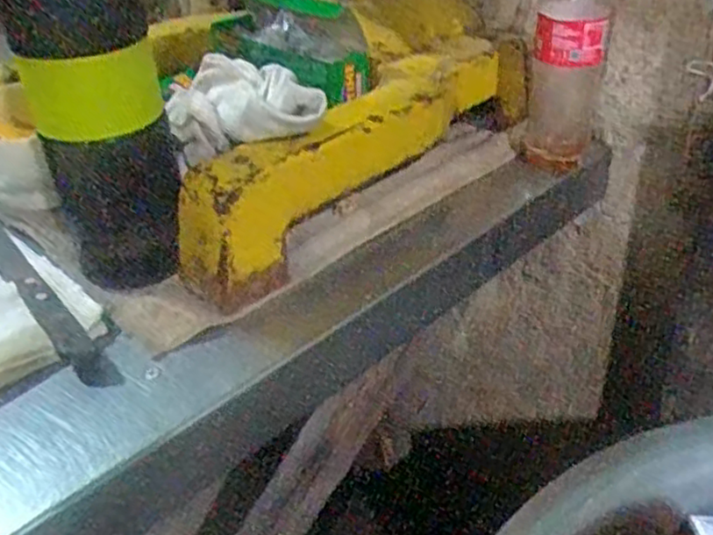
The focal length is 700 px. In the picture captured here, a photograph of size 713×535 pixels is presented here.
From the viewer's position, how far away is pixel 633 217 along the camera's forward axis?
634 mm

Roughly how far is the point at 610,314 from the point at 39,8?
22.33 inches

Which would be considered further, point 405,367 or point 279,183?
point 405,367

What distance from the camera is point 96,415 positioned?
0.38 meters

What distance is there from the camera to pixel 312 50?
0.54m

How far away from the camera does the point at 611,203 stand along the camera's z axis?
64.5cm

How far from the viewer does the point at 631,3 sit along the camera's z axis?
54.7cm

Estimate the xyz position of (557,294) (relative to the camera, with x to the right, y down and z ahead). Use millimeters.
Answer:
(220, 29, 757)

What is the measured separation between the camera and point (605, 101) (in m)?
0.60

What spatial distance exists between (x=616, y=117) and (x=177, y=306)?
16.09 inches

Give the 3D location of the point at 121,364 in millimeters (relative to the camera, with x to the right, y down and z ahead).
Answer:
(-131, 54, 403)

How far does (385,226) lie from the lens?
0.51 meters

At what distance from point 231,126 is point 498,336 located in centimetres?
53.3

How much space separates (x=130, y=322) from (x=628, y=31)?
0.44 metres

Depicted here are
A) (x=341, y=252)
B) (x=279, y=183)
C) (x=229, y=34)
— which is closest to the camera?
(x=279, y=183)

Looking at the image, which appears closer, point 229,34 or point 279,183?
point 279,183

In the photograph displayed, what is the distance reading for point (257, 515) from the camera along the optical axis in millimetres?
638

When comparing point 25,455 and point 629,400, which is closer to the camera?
point 25,455

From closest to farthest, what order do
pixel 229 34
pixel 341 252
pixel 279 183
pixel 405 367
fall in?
1. pixel 279 183
2. pixel 341 252
3. pixel 229 34
4. pixel 405 367

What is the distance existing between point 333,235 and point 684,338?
0.34 m

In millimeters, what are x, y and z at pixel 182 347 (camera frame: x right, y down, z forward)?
(-101, 47, 416)

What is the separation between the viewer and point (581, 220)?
26.69 inches

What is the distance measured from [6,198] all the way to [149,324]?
211mm
